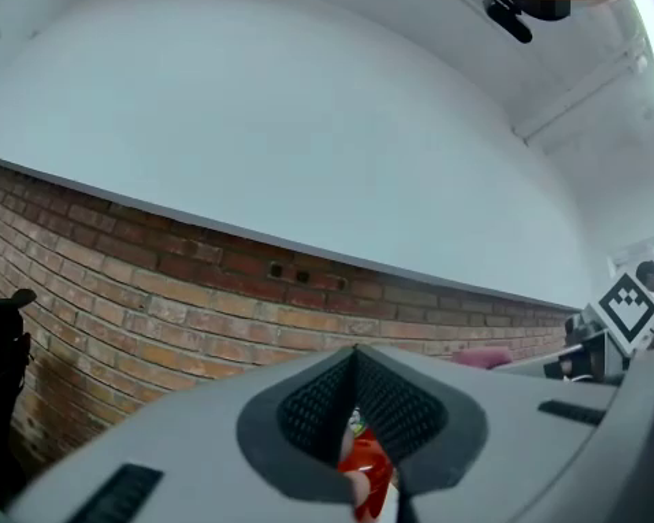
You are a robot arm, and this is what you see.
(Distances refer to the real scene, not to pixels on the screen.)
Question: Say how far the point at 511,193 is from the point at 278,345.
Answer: 1214 millimetres

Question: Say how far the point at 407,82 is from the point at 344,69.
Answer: 329 millimetres

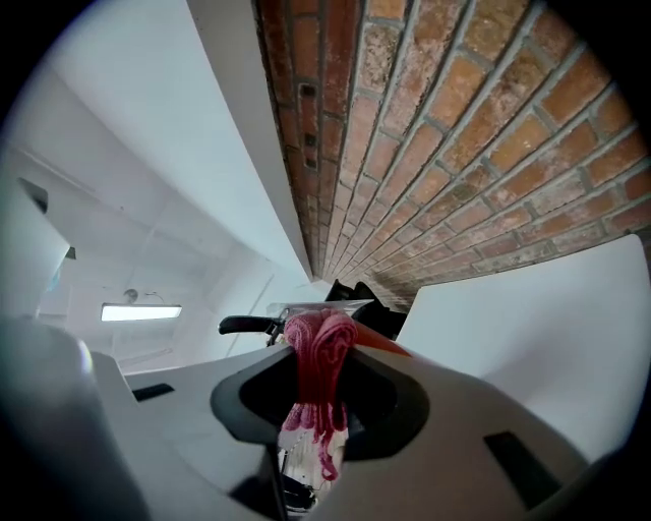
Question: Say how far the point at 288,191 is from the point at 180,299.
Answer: 3120 millimetres

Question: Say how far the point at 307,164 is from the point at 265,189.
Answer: 145 millimetres

